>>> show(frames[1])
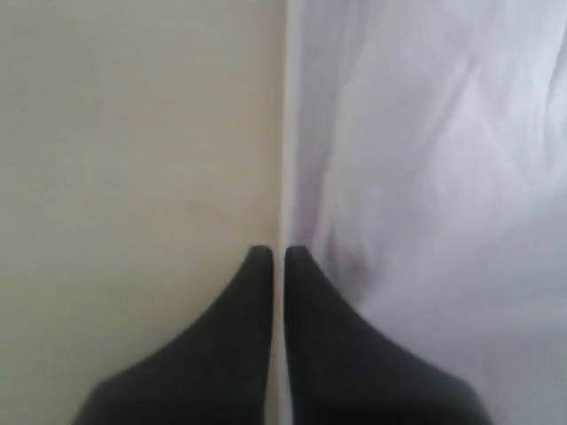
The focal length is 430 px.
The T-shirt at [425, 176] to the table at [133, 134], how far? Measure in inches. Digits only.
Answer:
3.8
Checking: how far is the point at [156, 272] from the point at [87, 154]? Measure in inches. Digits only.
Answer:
1.7
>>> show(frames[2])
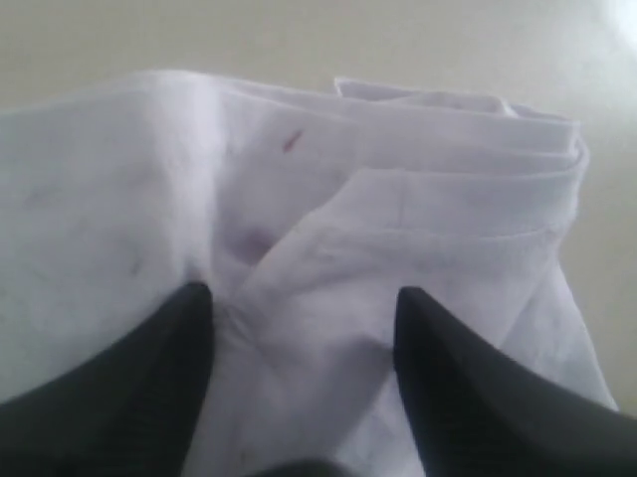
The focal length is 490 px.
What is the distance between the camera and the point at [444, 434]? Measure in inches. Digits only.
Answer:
3.3
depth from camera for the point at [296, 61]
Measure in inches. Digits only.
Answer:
6.6
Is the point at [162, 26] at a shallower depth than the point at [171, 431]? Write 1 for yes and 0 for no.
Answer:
0
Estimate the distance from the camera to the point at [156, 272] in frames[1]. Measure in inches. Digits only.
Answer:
5.5
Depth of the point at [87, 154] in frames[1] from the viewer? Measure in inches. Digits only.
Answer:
5.5
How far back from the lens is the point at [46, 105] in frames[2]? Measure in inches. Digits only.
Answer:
5.2
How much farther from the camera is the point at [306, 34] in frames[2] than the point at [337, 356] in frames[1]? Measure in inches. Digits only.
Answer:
4.2
